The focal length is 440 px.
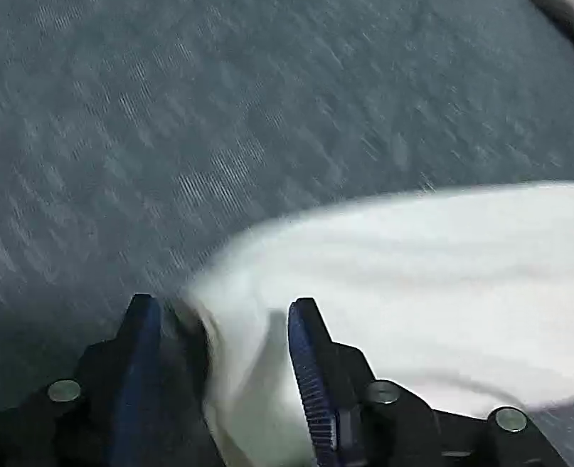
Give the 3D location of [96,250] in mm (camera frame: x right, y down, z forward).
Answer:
(-66, 7, 143)

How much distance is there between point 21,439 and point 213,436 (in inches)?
3.52

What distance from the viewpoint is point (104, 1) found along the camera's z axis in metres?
0.178

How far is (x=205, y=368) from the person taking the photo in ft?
0.483

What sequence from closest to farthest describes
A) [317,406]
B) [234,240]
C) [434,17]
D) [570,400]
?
[317,406], [234,240], [570,400], [434,17]

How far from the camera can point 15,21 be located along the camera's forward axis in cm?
15.3

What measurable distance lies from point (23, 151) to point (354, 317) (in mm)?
146

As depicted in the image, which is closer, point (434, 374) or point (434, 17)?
point (434, 374)

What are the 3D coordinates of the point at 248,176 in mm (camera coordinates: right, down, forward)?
(-16, -23, 179)

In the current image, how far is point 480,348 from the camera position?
0.672ft

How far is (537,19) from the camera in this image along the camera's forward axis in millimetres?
439

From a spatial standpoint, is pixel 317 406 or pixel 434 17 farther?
pixel 434 17

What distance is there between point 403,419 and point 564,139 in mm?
374

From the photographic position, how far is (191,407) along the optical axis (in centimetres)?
14.1

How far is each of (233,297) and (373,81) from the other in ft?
0.507

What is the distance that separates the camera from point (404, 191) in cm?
21.7

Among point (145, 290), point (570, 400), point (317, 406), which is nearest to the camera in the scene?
point (317, 406)

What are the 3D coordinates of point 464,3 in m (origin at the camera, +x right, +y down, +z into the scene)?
(0.177, -0.211, 0.352)

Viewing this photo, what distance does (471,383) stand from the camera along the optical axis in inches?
7.77

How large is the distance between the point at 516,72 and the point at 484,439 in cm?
36.9

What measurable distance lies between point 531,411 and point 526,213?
0.124 metres

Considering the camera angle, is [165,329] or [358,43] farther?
[358,43]

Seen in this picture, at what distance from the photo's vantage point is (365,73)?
9.38 inches
